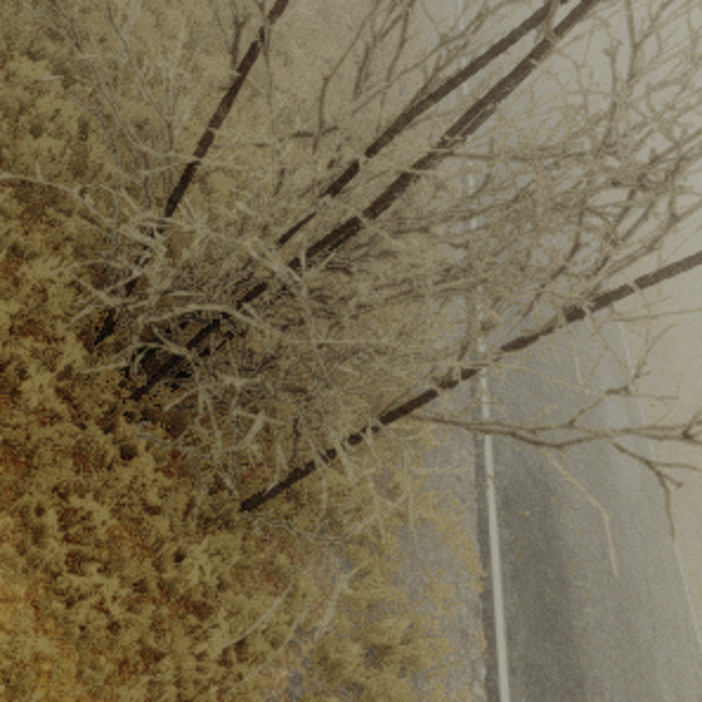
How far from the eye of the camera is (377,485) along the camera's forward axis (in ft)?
33.4

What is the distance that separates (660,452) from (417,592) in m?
13.2

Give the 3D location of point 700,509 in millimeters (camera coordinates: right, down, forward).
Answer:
(9076, 4318, 20606)

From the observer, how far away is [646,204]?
233 inches

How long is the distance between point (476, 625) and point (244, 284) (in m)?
6.31

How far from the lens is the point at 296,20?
52.0 ft

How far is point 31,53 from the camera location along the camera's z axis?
945cm

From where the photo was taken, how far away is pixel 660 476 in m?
5.49

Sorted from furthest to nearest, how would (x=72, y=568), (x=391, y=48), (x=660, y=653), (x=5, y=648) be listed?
(x=391, y=48) > (x=660, y=653) > (x=72, y=568) > (x=5, y=648)

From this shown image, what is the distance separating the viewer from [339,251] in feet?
20.7

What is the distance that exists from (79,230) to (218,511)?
3399 mm

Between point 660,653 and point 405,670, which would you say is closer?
point 405,670

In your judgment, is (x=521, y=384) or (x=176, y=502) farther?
(x=521, y=384)

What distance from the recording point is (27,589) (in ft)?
19.3

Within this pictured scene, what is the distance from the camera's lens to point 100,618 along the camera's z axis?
5.90 metres

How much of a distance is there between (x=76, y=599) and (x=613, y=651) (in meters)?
9.59

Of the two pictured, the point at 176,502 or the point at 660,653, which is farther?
the point at 660,653

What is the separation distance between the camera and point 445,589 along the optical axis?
9.88 m

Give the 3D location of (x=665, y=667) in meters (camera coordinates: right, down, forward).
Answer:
(5.60, 5.78, 13.66)

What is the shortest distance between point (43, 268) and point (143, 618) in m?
3.37

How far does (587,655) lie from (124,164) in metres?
9.77

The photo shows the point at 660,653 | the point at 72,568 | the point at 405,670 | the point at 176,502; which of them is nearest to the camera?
the point at 72,568

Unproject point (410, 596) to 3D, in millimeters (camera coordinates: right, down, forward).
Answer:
(727, 3187, 9487)
